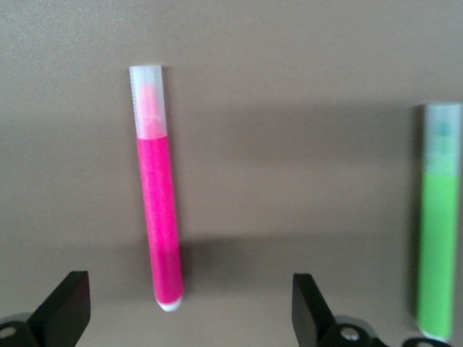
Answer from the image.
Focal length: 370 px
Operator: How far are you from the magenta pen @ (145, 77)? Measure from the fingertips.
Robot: 3.9 inches.
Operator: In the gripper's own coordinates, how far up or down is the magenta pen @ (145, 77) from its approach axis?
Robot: 3.7 inches up.
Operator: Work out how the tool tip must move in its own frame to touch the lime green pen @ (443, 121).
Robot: 4.8 inches to the right; 2.8 inches up; 1.0 inches forward.
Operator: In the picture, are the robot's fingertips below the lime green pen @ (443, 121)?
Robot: Yes.
